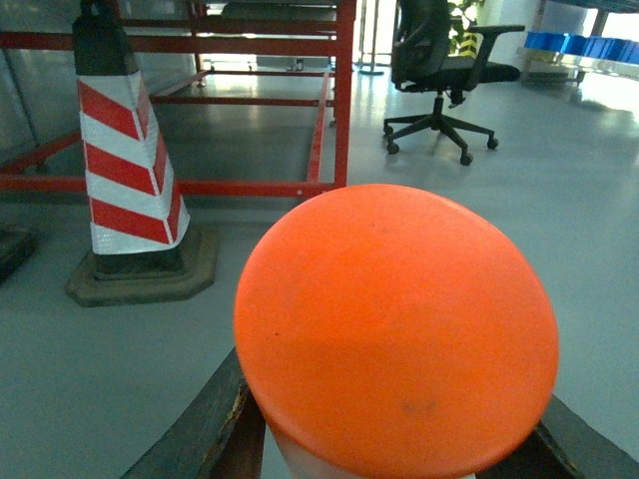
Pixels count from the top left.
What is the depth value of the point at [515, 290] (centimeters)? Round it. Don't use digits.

six centimetres

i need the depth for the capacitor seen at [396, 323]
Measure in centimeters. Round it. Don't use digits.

six centimetres

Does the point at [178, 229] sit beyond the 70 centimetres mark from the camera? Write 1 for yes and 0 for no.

1

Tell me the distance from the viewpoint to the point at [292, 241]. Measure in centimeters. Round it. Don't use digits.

six centimetres

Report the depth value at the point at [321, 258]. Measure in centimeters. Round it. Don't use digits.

six centimetres

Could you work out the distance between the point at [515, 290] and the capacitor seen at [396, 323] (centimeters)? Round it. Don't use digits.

two centimetres

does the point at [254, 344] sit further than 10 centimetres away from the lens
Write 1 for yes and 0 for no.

0

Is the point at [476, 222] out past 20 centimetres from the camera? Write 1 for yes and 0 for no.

0

